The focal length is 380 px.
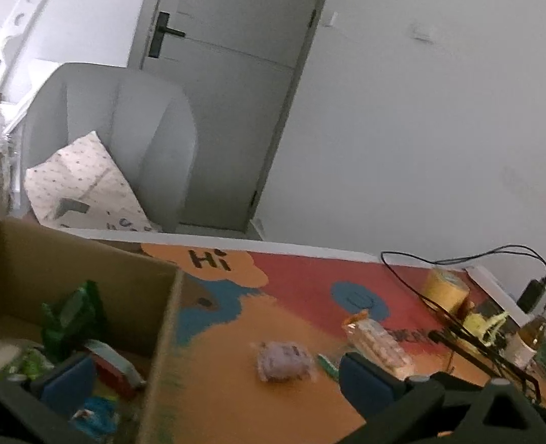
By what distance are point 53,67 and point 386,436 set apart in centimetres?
180.8

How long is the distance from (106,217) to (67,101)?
0.34 m

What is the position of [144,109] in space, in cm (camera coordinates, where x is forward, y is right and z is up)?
(97.2, -34.4, 31.8)

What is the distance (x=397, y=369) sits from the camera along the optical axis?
1.156 ft

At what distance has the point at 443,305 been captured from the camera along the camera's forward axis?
58.0 cm

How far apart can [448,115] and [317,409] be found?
3.518ft

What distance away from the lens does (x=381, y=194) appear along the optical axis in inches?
53.31

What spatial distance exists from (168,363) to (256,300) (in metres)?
0.16

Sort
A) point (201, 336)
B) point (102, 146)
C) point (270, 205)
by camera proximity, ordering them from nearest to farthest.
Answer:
point (201, 336)
point (102, 146)
point (270, 205)

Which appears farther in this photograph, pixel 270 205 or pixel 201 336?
pixel 270 205

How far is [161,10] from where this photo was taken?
5.071ft

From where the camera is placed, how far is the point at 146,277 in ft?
0.88

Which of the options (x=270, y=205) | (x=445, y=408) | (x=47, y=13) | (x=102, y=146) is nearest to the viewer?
(x=445, y=408)

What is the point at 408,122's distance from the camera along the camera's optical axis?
49.69 inches

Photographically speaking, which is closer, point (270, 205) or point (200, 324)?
point (200, 324)

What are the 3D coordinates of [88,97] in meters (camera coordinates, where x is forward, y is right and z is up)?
(0.897, -0.482, 0.350)

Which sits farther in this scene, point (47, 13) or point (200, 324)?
point (47, 13)

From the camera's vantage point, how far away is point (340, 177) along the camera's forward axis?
1587 mm

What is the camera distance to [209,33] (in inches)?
66.61

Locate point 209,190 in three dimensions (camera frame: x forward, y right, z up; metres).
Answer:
(2.108, -0.357, 0.180)

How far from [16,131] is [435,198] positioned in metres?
1.72

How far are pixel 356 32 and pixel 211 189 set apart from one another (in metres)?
1.15

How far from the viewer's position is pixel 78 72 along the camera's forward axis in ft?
2.89
